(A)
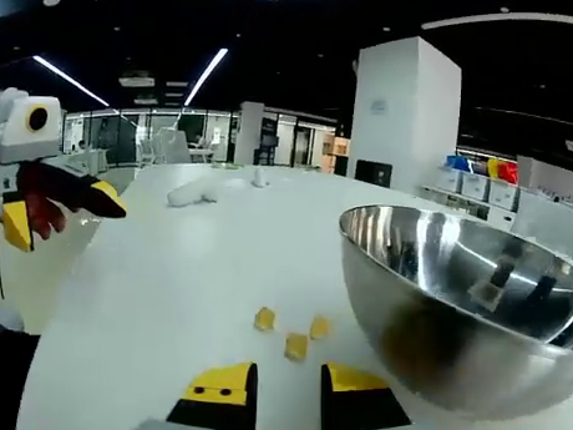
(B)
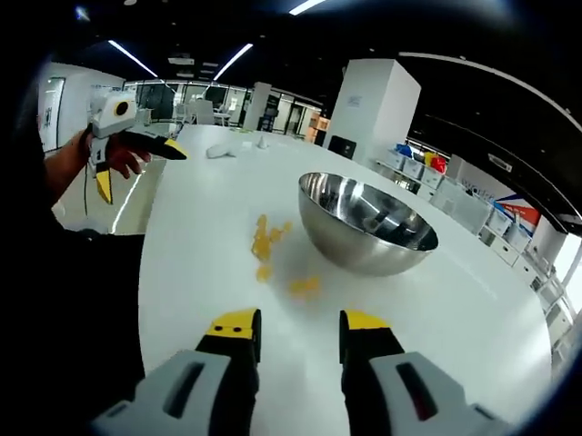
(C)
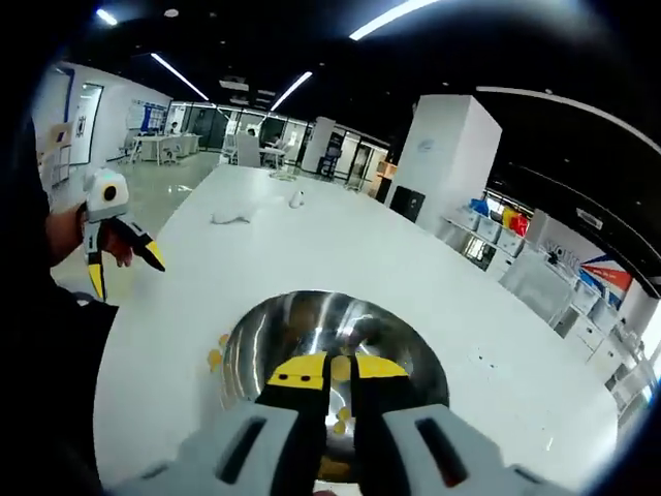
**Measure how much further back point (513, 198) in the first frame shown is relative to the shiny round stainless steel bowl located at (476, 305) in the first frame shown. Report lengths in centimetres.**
about 148.5 centimeters

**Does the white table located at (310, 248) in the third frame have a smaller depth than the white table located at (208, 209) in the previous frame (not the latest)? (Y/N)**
N

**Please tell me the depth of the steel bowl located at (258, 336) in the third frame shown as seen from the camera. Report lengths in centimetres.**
about 17.3 centimeters

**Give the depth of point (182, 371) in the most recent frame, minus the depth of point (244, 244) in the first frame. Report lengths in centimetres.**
-17.1 centimeters

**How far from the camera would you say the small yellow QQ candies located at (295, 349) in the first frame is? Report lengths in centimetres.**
about 15.5 centimeters

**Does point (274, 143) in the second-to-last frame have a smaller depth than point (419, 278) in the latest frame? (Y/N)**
N

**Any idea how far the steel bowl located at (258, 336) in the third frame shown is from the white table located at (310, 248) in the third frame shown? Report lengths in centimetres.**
about 38.7 centimeters

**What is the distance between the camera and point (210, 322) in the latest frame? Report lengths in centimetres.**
about 24.7 centimeters

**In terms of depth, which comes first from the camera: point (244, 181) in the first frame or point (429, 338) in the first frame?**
point (429, 338) in the first frame

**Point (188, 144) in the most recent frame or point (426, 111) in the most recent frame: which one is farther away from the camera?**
point (188, 144) in the most recent frame

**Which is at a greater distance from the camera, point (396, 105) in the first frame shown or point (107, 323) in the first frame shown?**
point (396, 105) in the first frame shown

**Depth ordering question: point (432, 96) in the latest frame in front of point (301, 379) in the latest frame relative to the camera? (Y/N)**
N

